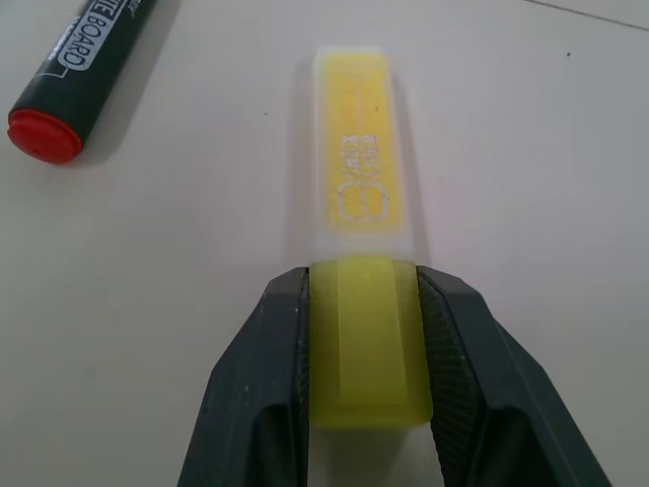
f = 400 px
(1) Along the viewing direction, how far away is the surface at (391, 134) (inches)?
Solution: The surface at (391, 134) sits about 4.1 in away.
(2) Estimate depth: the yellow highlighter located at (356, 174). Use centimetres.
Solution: I'd estimate 9.9 cm.
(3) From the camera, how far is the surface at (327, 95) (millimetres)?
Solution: The depth is 111 mm.
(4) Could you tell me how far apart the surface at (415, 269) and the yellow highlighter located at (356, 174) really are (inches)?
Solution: My estimate is 1.1 in.
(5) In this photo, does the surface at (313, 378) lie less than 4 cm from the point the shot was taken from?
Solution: No
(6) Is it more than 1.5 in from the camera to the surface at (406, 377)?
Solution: Yes
